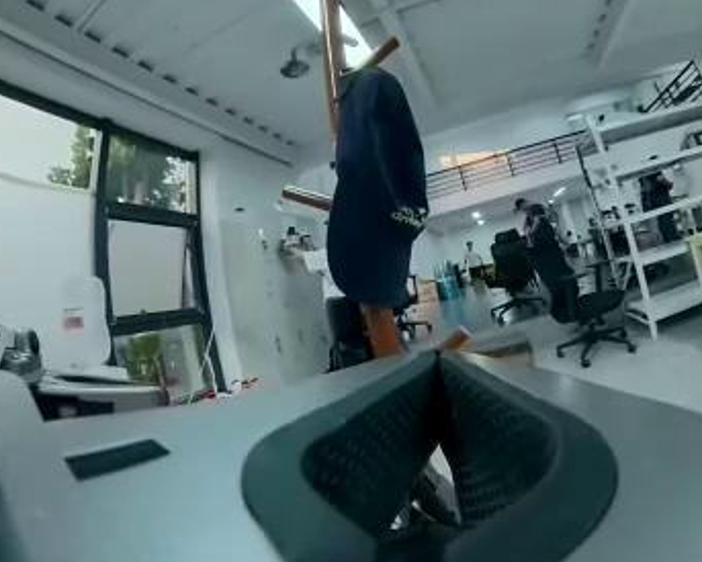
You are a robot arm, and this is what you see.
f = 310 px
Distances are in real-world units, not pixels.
dist the spot at pixel x=213, y=274 to the spot at pixel x=361, y=172? A rough figure will do.
2.8 m

dist the spot at pixel x=598, y=334 to the spot at pixel x=418, y=182? A rough figure will do.
2.6 m

dist the spot at pixel x=260, y=99 to the spot at pixel x=187, y=115? A rough figure will do.
0.7 m

the spot at pixel x=598, y=334 further from lens than the spot at pixel x=213, y=274
Yes or no?
no

